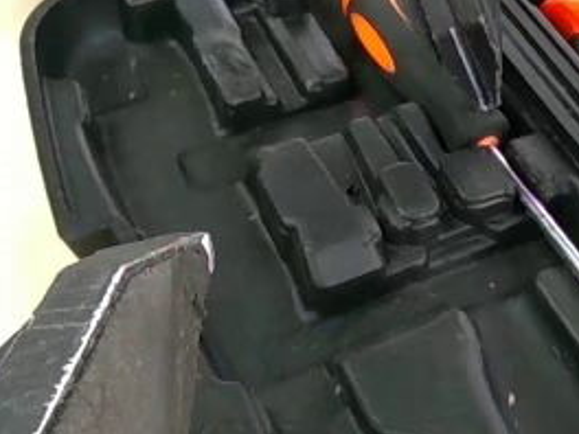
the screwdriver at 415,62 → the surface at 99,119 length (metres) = 0.10
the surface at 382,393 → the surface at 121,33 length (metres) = 0.17
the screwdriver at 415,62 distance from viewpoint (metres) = 0.28
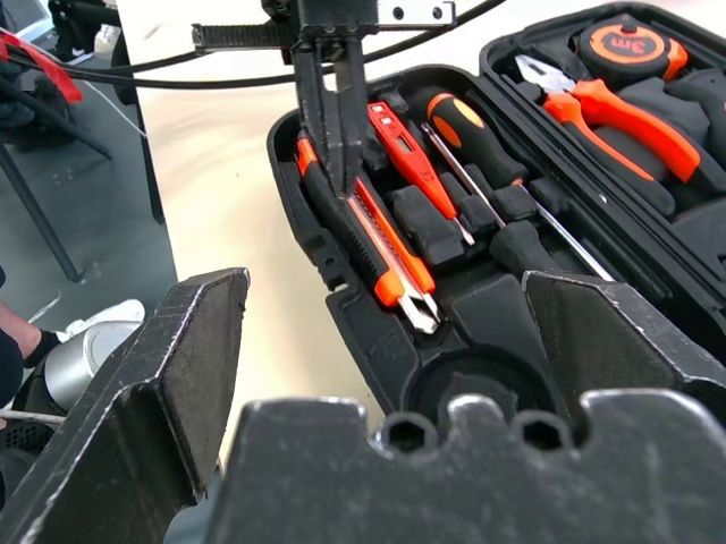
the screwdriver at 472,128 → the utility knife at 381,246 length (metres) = 0.10
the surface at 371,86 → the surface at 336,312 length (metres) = 0.17
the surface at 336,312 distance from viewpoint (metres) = 0.20
